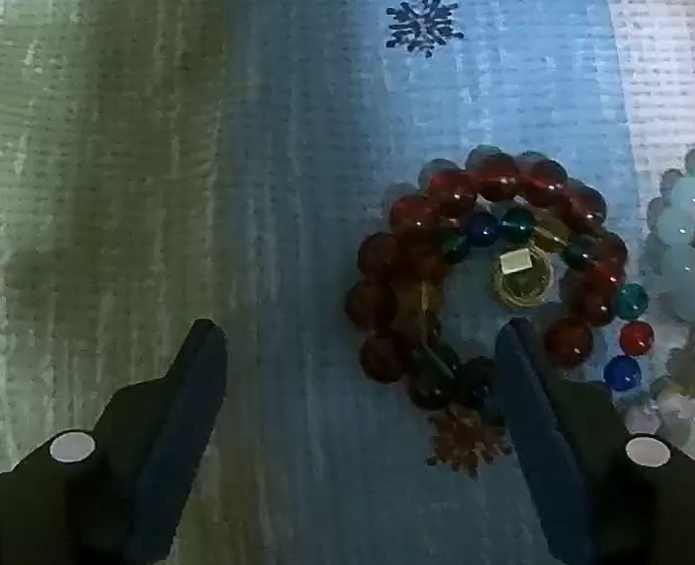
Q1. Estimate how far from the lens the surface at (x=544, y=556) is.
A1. 15.1cm.

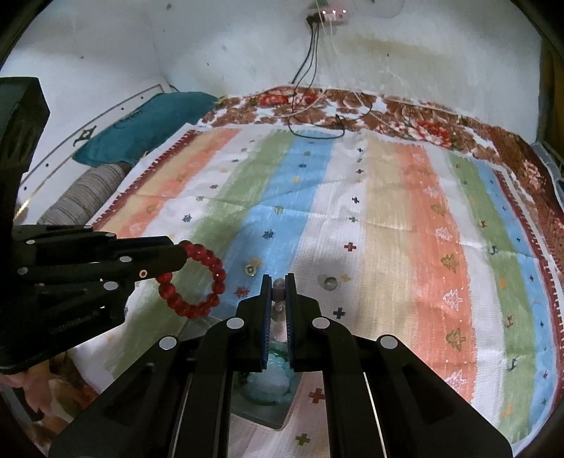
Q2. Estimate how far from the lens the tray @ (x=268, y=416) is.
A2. 18.1cm.

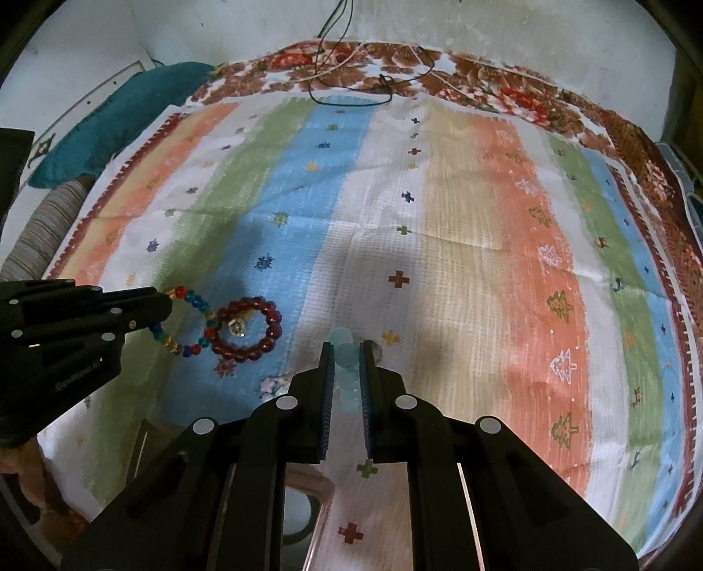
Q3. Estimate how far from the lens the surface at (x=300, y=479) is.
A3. 17.2cm.

